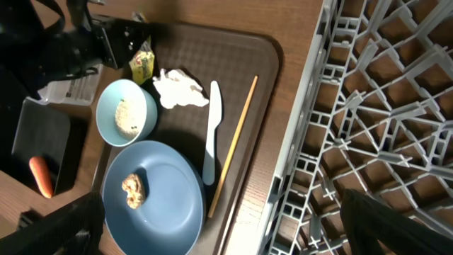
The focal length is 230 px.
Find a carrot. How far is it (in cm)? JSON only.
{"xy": [38, 166], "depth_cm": 51.6}
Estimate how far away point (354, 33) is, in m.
0.304
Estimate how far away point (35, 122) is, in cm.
56.9
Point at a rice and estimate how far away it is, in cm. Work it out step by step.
Location: (129, 112)
Opposite edges: (123, 136), (134, 102)
Apparent size = sqrt((134 - 123)^2 + (136 - 102)^2) = 36 px
Real size: about 6.9 cm
Distance from the camera = focal length * real size / apparent size = 230 * 6.9 / 36 = 44.1 cm
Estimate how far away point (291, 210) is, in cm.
32.7
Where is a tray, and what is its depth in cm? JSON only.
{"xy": [224, 56], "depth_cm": 38.7}
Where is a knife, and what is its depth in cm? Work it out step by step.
Location: (214, 120)
Opposite edges: (208, 185), (217, 83)
Apparent size = sqrt((217 - 208)^2 + (185 - 83)^2) = 102 px
Real size: about 16.9 cm
Distance from the camera = focal length * real size / apparent size = 230 * 16.9 / 102 = 38.1 cm
